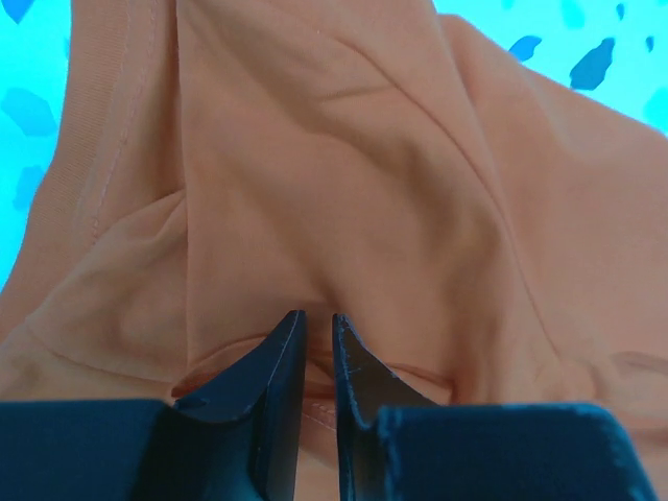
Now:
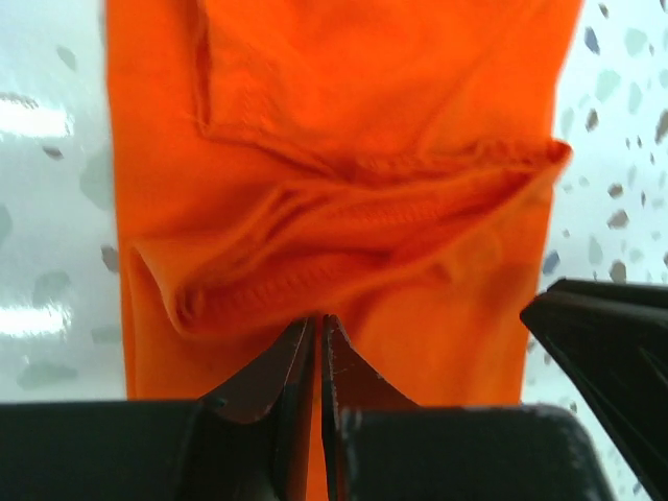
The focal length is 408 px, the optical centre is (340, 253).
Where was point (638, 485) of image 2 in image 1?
out of view
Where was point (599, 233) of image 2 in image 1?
out of view
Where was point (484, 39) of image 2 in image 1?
out of view
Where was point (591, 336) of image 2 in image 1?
out of view
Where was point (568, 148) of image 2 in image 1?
out of view
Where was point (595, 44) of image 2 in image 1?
out of view
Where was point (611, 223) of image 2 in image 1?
out of view
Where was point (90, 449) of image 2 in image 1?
on the gripper
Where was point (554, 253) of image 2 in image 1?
out of view
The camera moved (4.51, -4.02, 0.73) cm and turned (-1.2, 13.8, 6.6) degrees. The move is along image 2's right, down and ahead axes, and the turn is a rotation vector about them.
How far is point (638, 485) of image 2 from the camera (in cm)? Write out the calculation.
In image 1: out of view, so can't triangulate
Depth by eye ≈ 34.6 cm
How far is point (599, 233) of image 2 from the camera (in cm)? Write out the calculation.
In image 1: out of view, so can't triangulate
Depth by eye ≈ 25.9 cm
